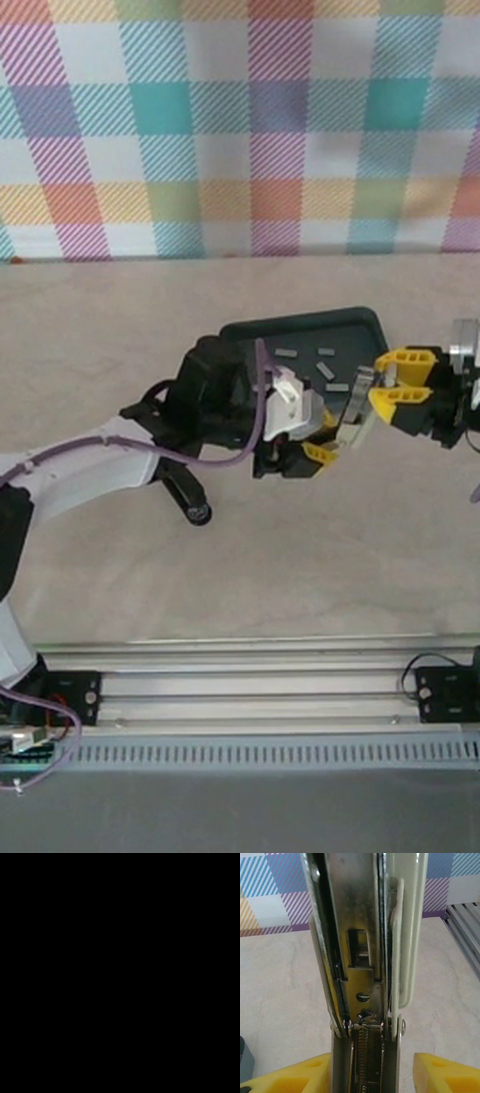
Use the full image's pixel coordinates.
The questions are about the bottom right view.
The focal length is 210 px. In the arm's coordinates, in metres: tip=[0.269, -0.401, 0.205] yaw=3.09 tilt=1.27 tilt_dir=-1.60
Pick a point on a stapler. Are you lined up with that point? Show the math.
Stapler: pixel (361, 961)
Spot straight below the gripper: (376, 1064)
Offset right in the picture ≈ -0.001 m
Offset up in the picture ≈ 0.012 m
Picture right, in the arm's axes = (cos(yaw), sin(yaw)) = (cos(3.09), sin(3.09)) = (-0.999, 0.052)
Picture up, in the arm's axes = (-sin(yaw), cos(yaw)) = (-0.052, -0.999)
Move = offset right * picture right + offset up * picture up = -0.001 * (-0.999, 0.052) + 0.012 * (-0.052, -0.999) = (0.000, -0.012) m
Target = tip + move = (0.269, -0.401) + (0.000, -0.012) = (0.269, -0.413) m
Distance to move = sqrt(0.000^2 + (-0.012)^2) = 0.012 m
Lined up (within 0.02 m)? 0.012 < 0.02, so yes
